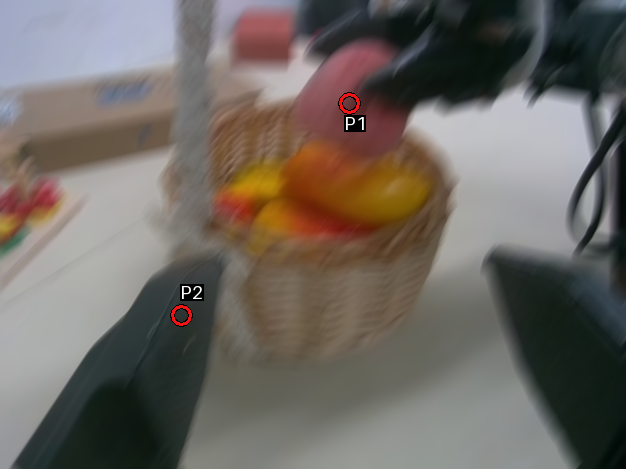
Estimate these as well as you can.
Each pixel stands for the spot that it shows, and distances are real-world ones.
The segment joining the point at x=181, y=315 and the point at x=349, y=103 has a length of 0.15 m.
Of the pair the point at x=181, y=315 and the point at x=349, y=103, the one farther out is the point at x=349, y=103.
